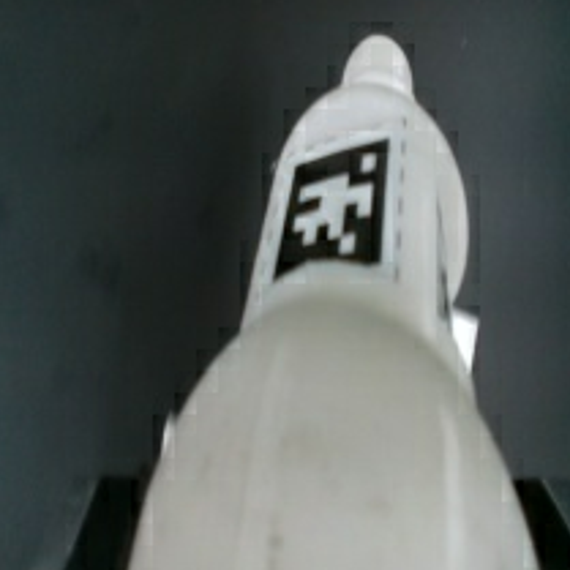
Seen from the camera, the spot at (x=23, y=186) lies at a depth of 6.9 inches.
Seen from the camera, the spot at (x=530, y=339) lies at a depth of 7.9 inches.
Seen from the camera, the spot at (x=9, y=366) lies at a depth of 7.0 inches.
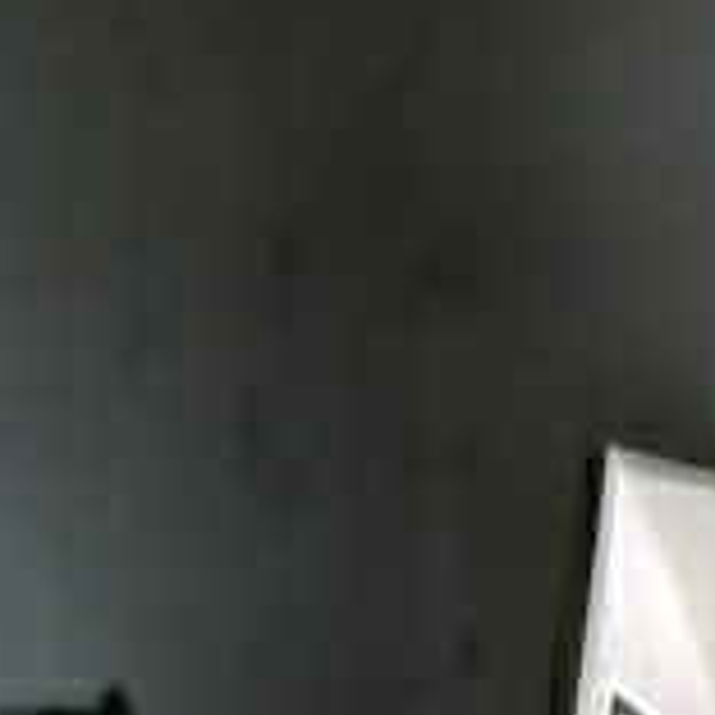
Seen from the camera, the spot at (x=446, y=236) lies at a depth of 7.0 inches.
Seen from the camera, the spot at (x=511, y=639) lies at a depth of 7.6 inches.
Seen from the camera, the spot at (x=80, y=144) lies at a depth of 7.2 inches.
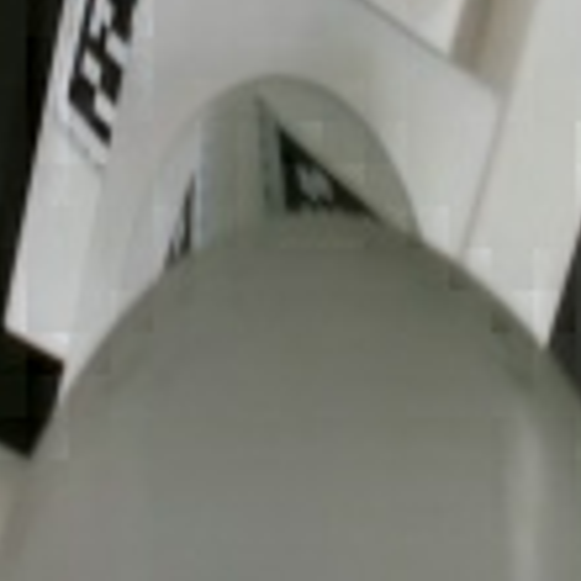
Seen from the camera, the spot at (x=282, y=34) lies at a depth of 4.9 inches.
Seen from the camera, the spot at (x=166, y=66) lies at a depth of 4.9 inches.
Seen from the camera, the spot at (x=87, y=39) lies at a depth of 6.7 inches.
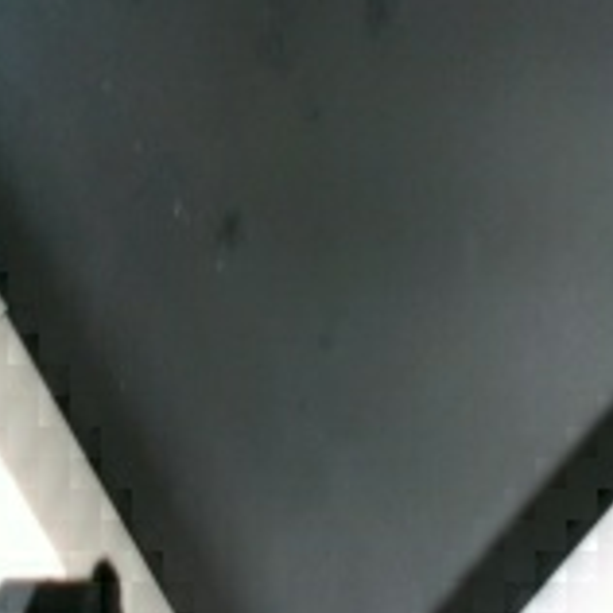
Seen from the camera, the spot at (x=347, y=40) lies at a depth of 7.1 inches.
Seen from the camera, the spot at (x=576, y=308) lies at a depth of 7.5 inches.
Seen from the camera, the spot at (x=195, y=312) lies at a depth of 7.7 inches.
